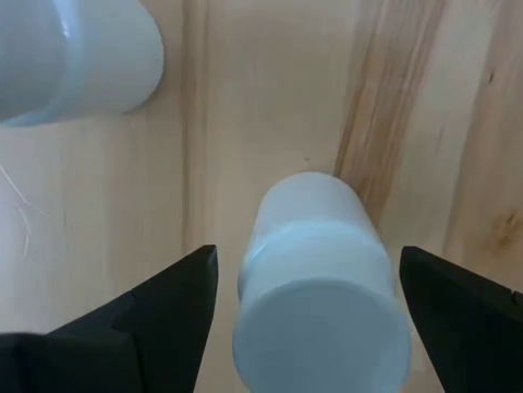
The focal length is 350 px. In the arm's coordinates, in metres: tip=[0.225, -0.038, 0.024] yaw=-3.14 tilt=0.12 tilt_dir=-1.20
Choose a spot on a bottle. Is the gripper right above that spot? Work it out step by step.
Bottle: pixel (37, 61)
Going straight down, the gripper lands at: (311, 262)
Error right in the picture ≈ -0.056 m
Error up in the picture ≈ 0.055 m
Picture right, in the arm's axes = (cos(yaw), sin(yaw)) = (cos(-3.14), sin(-3.14)) = (-1.000, -0.002)
Picture up, in the arm's axes = (-sin(yaw), cos(yaw)) = (0.002, -1.000)
Move = error right · picture right + error up · picture up = -0.056 · (-1.000, -0.002) + 0.055 · (0.002, -1.000) = (0.056, -0.055) m
Goal = tip + move = (0.225, -0.038) + (0.056, -0.055) = (0.281, -0.093) m
Length of the move = √(0.056² + (-0.055)²) = 0.078 m
Lined up (within 0.02 m)? 0.078 ≥ 0.02, so no
